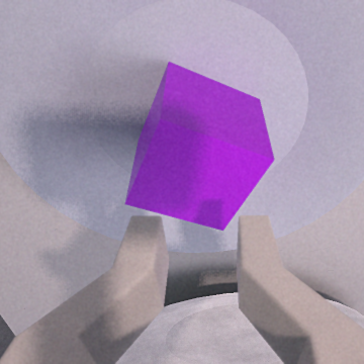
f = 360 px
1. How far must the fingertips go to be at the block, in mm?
44 millimeters
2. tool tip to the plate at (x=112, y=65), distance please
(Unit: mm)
102 millimeters
